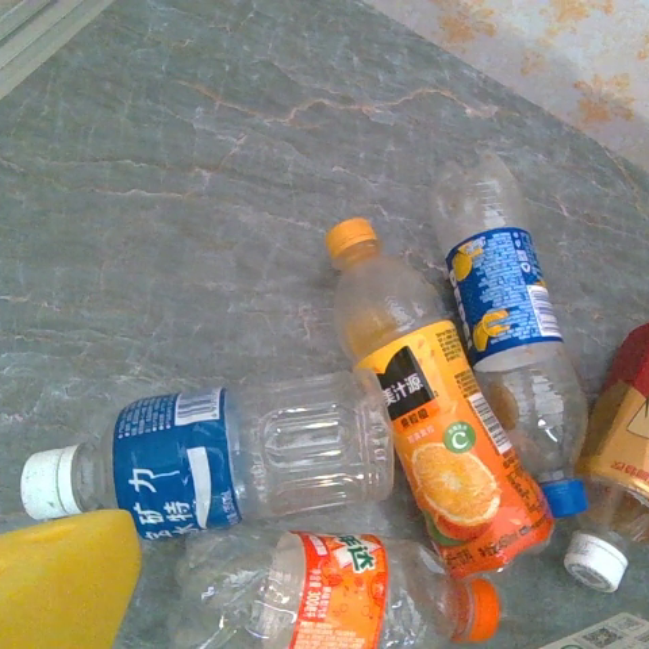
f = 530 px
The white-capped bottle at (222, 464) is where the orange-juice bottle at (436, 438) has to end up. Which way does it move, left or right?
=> Left
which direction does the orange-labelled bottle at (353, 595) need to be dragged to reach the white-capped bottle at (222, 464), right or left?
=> Left
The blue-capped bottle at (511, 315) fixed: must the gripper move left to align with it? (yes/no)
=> No
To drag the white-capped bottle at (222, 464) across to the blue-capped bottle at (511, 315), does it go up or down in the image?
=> Up
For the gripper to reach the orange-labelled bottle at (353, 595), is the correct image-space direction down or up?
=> Down
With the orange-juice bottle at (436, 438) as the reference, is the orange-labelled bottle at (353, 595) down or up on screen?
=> Down
